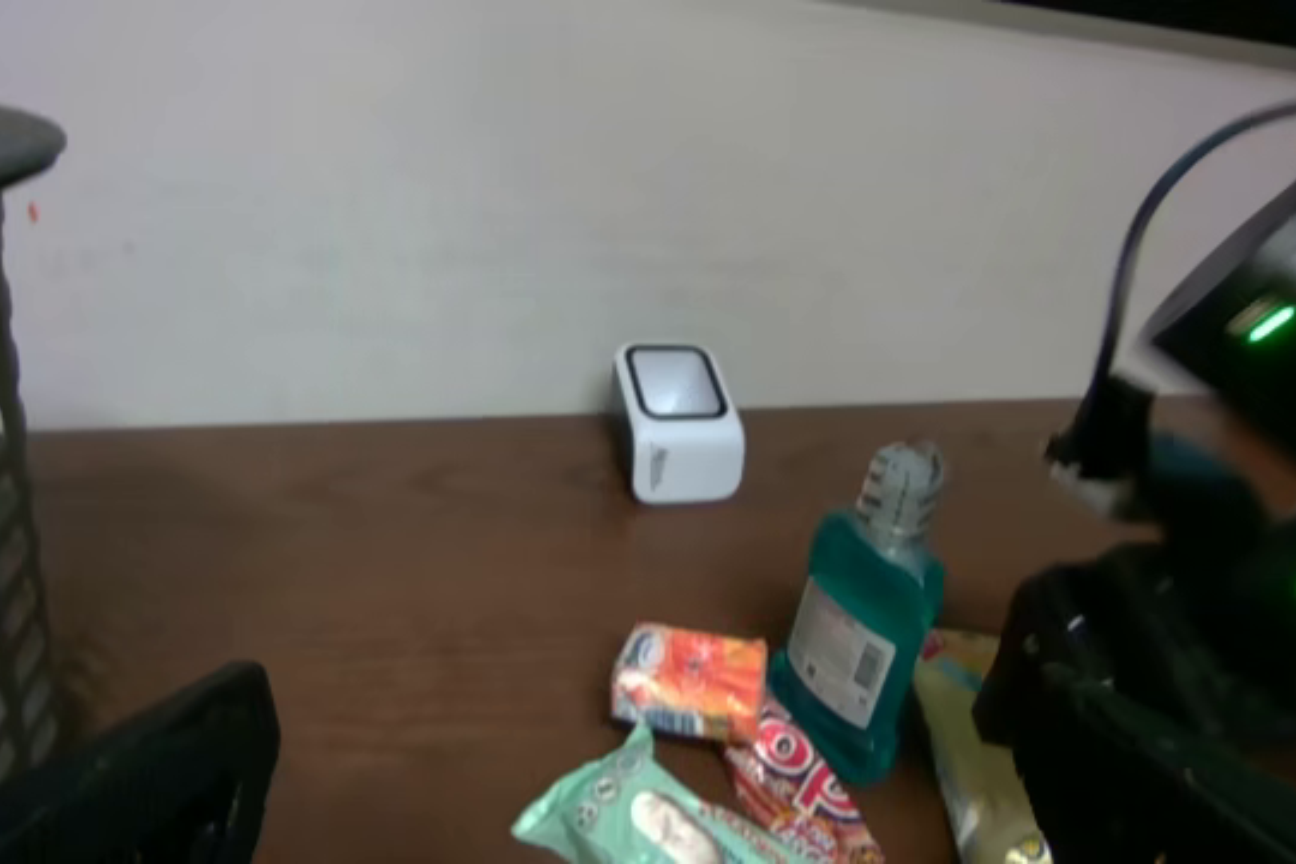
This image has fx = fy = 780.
Can you estimate how long the small orange packet seen at (687, 682) is?
(A) 3 cm
(B) 5 cm
(C) 7 cm

(C) 7 cm

What's the grasp width for the small orange packet seen at (687, 682)?
(A) 3 cm
(B) 5 cm

(B) 5 cm

How far away from the viewer does the red-orange candy wrapper seen at (793, 795) sit?
(A) 73 cm
(B) 19 cm
(C) 37 cm
(D) 9 cm

(C) 37 cm

